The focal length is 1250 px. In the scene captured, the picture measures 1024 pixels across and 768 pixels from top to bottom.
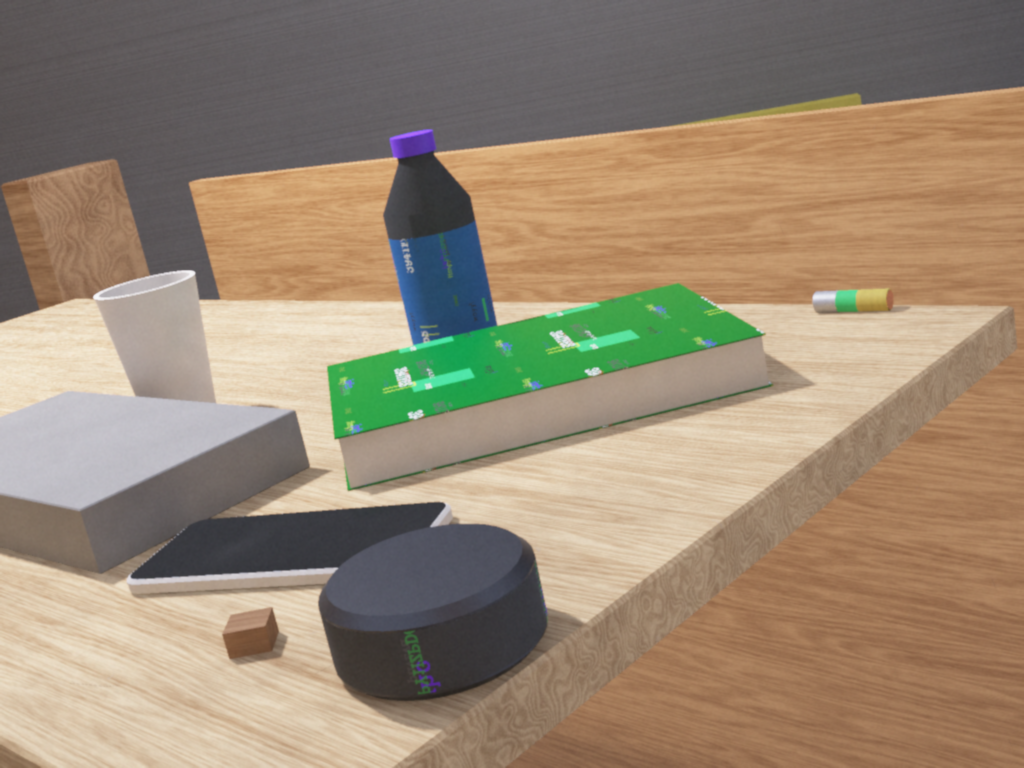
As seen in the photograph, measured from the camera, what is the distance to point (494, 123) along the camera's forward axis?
9.946 ft

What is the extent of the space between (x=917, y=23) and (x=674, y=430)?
2355mm

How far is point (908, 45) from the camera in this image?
2754 mm

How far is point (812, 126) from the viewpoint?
1049mm

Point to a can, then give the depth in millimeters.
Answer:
(433, 611), 443 millimeters

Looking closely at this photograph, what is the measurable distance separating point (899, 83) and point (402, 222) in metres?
2.22

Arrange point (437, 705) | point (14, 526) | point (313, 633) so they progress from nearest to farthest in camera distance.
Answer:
point (437, 705), point (313, 633), point (14, 526)

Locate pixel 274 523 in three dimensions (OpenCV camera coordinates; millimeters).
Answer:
(-121, 71, 636)

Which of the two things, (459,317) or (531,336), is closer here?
(531,336)

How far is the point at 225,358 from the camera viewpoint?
1.07 m

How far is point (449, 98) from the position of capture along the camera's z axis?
3038mm

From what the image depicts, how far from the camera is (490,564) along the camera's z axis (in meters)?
0.47

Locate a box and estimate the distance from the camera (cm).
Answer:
[132, 471], 67.4 cm

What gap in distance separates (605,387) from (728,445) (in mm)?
88

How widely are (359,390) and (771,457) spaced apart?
0.27 meters

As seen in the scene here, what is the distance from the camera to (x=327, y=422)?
0.82m

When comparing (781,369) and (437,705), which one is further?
(781,369)

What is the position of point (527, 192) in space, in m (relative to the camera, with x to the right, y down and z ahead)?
(0.016, -0.197, 1.290)

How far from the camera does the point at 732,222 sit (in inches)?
44.69
